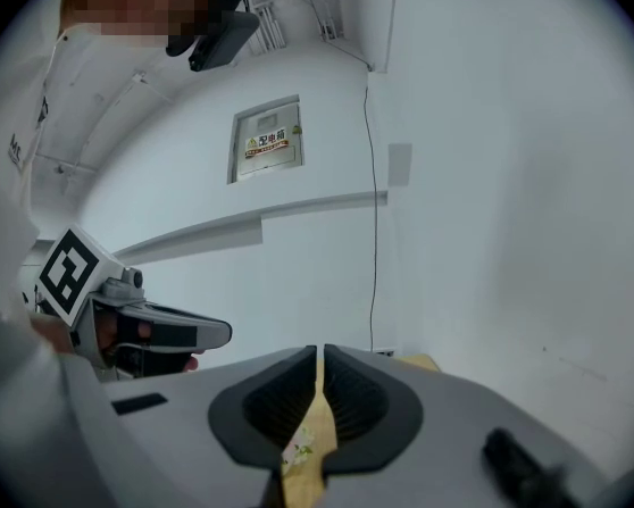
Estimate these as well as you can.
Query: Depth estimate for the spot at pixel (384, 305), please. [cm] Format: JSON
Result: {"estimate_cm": 79.2}
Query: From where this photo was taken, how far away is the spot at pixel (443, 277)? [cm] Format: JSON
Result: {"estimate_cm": 51.0}
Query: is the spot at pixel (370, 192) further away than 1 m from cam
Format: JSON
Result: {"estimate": false}
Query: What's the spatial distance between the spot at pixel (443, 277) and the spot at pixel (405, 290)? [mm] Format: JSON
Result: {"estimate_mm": 255}
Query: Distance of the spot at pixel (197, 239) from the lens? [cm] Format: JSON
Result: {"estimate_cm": 112.4}
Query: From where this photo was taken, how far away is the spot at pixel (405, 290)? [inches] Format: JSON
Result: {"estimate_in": 29.4}
